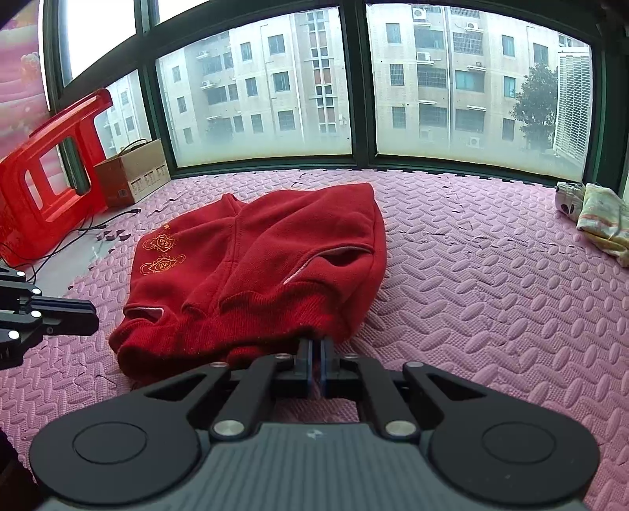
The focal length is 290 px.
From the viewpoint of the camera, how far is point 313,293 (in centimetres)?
16.6

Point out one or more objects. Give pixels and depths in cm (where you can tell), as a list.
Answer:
- red plastic stool (50, 177)
- cardboard box (133, 173): 64.6 cm

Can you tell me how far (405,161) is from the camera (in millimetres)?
601

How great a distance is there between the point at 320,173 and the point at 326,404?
50.9 centimetres

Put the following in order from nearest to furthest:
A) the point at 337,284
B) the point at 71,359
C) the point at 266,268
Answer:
the point at 337,284
the point at 266,268
the point at 71,359

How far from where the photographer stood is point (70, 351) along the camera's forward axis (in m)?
0.234

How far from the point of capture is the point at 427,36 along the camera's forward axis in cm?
43.0

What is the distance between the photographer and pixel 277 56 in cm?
54.9

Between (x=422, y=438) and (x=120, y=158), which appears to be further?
(x=120, y=158)

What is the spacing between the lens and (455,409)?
5.9 cm

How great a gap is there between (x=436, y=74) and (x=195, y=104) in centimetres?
62.9

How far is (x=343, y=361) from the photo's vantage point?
0.100 m

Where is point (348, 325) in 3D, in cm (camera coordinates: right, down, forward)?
(2.1, 3.2, 17.3)

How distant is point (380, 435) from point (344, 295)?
117 millimetres

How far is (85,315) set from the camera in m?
0.147

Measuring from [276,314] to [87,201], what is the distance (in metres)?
0.824

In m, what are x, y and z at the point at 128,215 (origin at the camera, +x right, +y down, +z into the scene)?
(-0.427, -0.131, 0.568)

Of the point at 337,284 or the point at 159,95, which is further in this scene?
the point at 159,95
